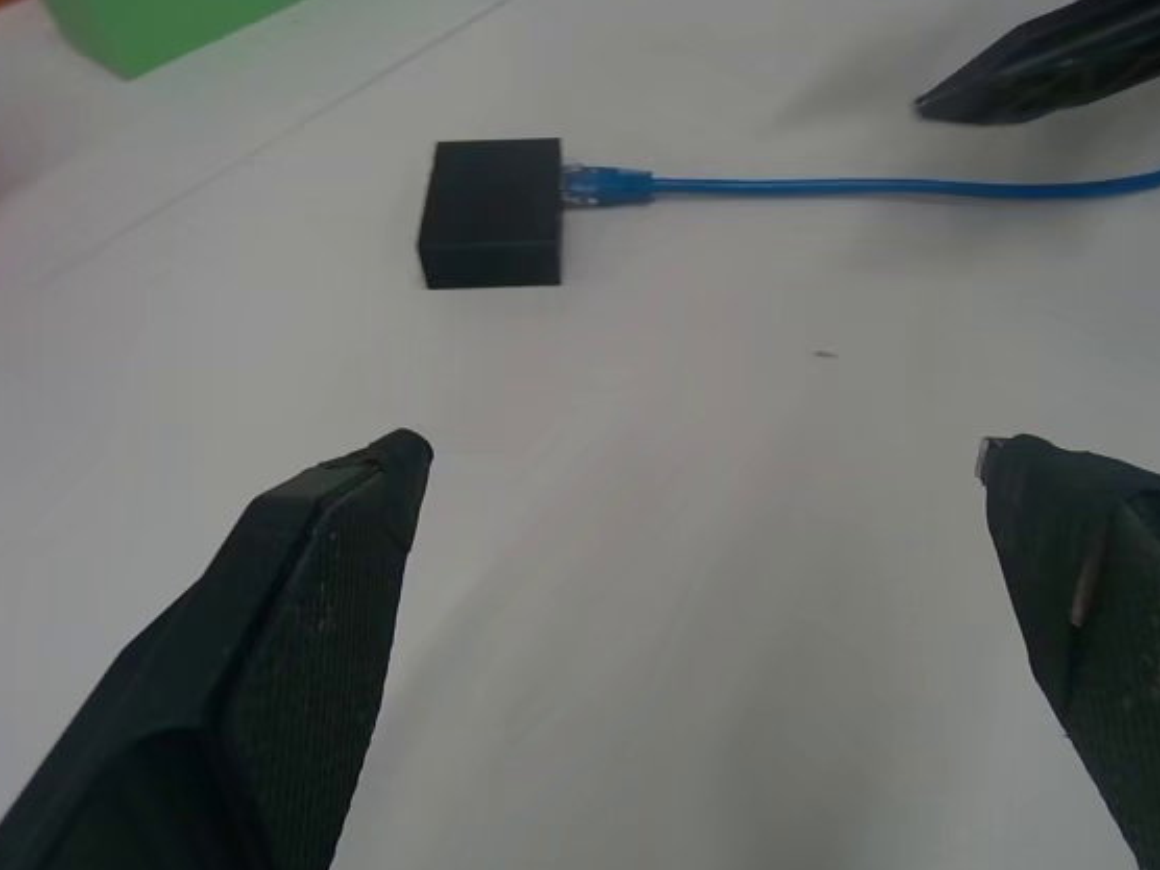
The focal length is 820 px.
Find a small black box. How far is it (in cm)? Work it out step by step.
Location: (493, 224)
Edges: (424, 214), (562, 214)
Size in pixels = 562 - 424 = 138 px
Actual size ≈ 4.4 cm
Depth = focal length · actual size / size in pixels = 820 · 4.4 / 138 = 26.1 cm
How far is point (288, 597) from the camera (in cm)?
6.5
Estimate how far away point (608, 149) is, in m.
0.306
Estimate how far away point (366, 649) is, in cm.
8.1
